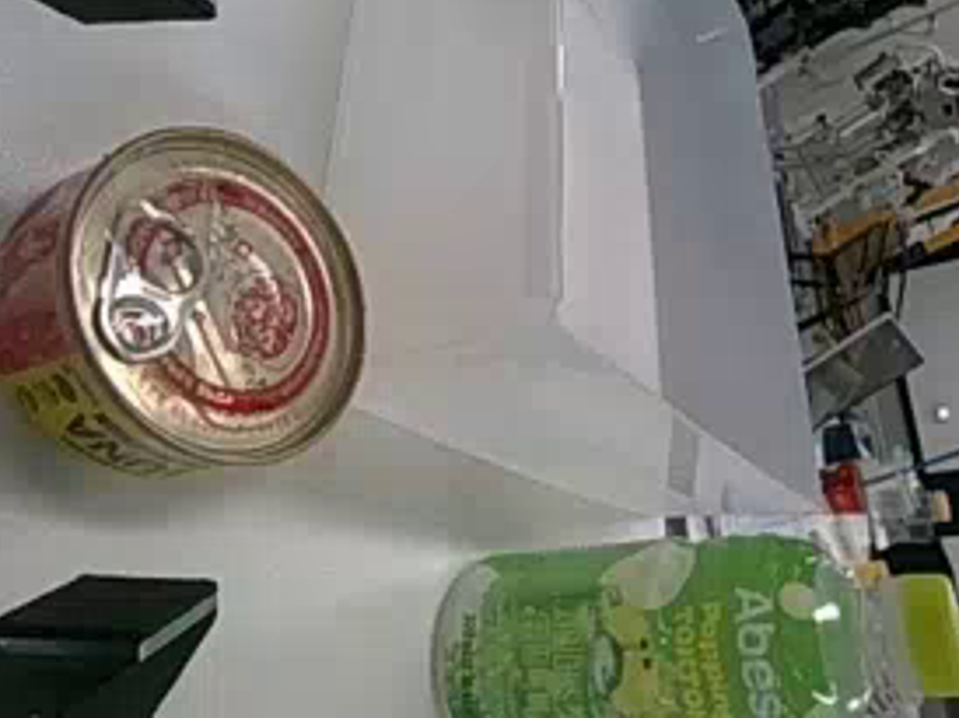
1. Set the gripper width for the round can at (173,288): how wide is it? Round it. Tell me briefly.
The true width of the round can at (173,288) is 0.08 metres.
